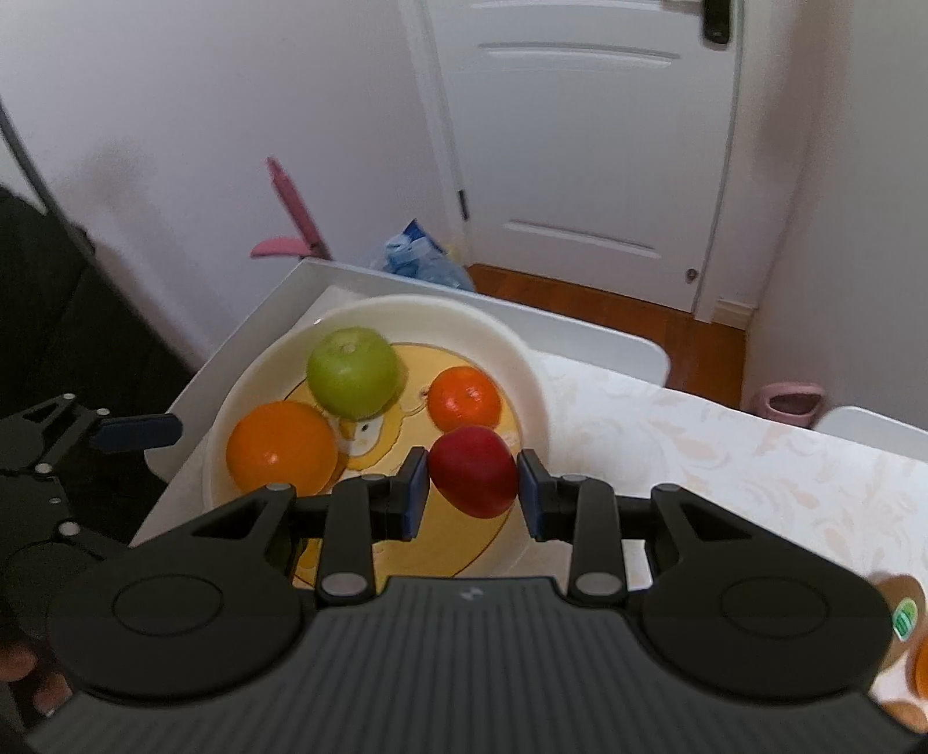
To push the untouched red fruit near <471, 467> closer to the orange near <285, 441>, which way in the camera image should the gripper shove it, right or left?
left

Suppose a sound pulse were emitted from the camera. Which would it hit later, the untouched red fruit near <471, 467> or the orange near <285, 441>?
the orange

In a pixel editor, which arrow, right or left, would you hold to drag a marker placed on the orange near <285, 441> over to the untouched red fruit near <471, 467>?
right

